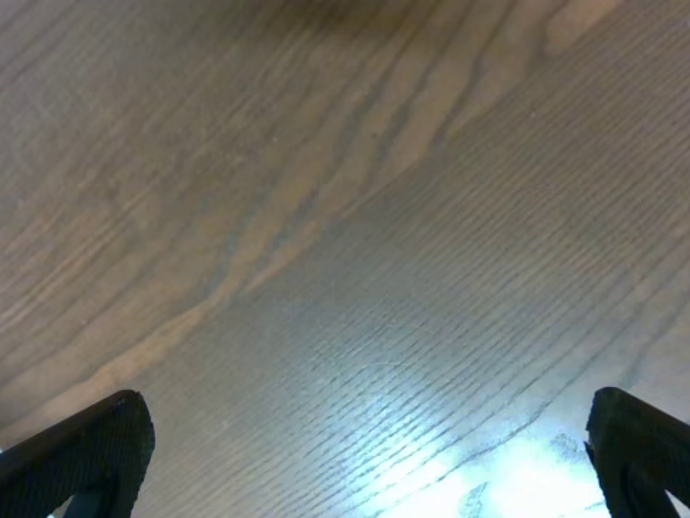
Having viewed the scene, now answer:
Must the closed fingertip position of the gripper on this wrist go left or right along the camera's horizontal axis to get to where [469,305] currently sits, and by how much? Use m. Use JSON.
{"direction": "right", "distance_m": 0.070}

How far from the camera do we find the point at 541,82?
0.251 m

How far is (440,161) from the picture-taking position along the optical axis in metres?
0.263

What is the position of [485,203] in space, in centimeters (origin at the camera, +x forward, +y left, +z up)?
(26.3, -8.0, 3.1)

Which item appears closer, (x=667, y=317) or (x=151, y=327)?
(x=667, y=317)

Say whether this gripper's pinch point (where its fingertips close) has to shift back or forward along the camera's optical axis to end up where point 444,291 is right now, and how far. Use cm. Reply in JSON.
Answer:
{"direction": "forward", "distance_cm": 17.7}

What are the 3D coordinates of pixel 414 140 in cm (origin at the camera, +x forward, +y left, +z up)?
(26.4, -4.0, 6.7)

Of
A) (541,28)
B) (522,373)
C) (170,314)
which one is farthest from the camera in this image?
(170,314)

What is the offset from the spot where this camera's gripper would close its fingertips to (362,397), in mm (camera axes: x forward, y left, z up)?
(192, -8, -51)

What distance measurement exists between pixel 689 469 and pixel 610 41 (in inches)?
9.76

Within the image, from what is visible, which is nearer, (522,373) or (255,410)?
(522,373)

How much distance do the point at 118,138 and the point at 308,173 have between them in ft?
0.390

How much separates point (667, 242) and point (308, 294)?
207 millimetres

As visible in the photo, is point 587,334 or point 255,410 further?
point 255,410

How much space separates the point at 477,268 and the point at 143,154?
0.211 metres

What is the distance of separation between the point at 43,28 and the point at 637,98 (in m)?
0.346

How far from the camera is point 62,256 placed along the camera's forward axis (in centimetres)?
30.0

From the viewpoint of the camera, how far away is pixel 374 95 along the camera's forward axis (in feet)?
0.864

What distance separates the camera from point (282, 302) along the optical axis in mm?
286

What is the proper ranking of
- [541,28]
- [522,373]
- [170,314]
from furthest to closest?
[170,314] → [522,373] → [541,28]

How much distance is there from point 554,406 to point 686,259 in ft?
0.366

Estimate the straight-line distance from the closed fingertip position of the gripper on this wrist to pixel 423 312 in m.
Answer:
0.186

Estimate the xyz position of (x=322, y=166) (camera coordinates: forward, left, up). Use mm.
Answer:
(272, 13, 54)

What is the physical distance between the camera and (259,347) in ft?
0.955

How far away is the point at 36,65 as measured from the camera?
0.287m

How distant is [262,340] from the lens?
11.43 inches

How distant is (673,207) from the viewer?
9.84 inches
